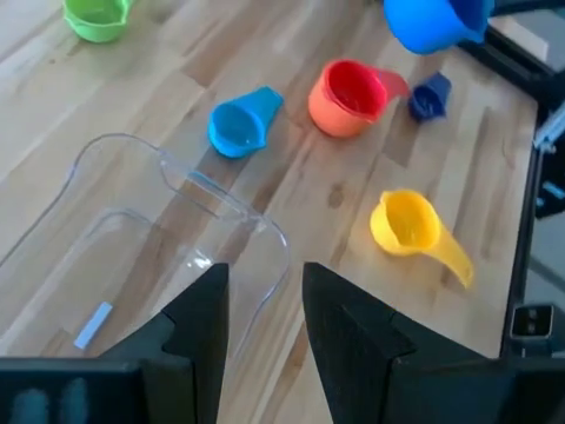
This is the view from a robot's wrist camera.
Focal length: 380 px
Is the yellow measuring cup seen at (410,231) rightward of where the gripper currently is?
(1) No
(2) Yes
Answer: 2
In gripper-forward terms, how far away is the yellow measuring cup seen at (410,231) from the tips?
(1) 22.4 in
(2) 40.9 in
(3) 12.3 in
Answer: 3
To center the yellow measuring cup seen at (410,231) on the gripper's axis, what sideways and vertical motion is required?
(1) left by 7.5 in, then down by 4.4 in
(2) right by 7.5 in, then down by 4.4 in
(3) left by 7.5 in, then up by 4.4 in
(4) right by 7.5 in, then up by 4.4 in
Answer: 2
